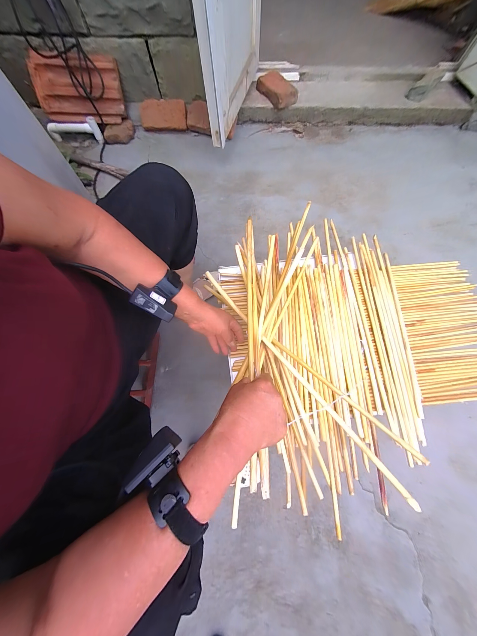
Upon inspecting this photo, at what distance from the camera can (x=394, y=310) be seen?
0.566 m

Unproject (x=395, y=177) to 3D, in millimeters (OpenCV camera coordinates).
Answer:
(767, -684, 1036)

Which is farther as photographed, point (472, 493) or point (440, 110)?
point (440, 110)

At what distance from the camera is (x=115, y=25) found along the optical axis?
0.873 metres

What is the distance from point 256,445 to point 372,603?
0.789 m

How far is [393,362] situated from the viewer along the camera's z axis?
1.712 feet

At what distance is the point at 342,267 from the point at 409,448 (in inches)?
17.10

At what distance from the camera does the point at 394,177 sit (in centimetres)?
103.8

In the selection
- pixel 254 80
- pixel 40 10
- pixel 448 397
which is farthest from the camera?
pixel 254 80

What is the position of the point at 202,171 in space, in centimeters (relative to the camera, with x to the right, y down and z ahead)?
(-18.1, -74.1, 107.2)

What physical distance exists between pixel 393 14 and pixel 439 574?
299.1 cm

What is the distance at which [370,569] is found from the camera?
601 mm

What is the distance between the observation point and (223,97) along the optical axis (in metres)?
0.840

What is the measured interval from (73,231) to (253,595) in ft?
3.194

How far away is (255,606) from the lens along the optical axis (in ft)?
1.921

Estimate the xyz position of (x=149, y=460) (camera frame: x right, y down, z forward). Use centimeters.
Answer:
(-10.3, 16.5, 24.7)

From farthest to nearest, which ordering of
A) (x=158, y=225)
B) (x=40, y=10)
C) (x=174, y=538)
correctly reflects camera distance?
1. (x=40, y=10)
2. (x=158, y=225)
3. (x=174, y=538)

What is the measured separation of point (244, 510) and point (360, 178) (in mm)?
1453

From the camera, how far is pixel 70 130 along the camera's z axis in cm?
108.2

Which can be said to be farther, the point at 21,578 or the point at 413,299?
the point at 413,299

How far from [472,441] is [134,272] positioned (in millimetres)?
1111

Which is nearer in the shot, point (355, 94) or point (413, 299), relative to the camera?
point (413, 299)

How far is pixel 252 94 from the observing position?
3.643 ft
